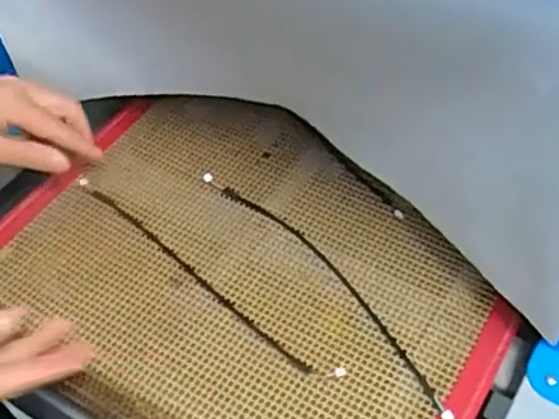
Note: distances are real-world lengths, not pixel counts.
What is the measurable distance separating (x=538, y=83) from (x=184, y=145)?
34.9 cm

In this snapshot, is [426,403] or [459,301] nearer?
[426,403]

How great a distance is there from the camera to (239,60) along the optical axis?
1.797 feet

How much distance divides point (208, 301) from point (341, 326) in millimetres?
101

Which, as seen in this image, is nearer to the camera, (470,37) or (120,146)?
(470,37)

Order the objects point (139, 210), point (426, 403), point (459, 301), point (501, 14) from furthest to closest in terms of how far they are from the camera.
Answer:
point (139, 210)
point (459, 301)
point (426, 403)
point (501, 14)

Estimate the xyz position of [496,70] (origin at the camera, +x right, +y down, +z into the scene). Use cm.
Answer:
(11.2, -7.2, 38.1)

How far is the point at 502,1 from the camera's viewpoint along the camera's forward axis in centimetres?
33.5

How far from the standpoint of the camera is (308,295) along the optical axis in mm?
543

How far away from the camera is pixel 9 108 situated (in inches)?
22.54

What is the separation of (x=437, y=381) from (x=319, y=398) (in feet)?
0.263

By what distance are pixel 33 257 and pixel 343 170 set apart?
0.259m

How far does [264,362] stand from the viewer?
0.510 m

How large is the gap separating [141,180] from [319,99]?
181 mm

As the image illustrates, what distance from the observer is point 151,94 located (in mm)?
636

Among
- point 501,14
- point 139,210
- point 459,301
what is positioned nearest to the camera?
point 501,14

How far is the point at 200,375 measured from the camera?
1.671 feet

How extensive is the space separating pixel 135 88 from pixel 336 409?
32.1cm

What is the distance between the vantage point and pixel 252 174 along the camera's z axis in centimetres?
62.1

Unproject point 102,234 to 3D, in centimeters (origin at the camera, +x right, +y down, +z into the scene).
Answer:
(-14.2, 2.0, 59.7)

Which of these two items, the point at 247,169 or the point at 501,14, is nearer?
the point at 501,14

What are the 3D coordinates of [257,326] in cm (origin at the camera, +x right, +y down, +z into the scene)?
(-1.6, 8.4, 53.2)

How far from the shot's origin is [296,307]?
1.765 feet
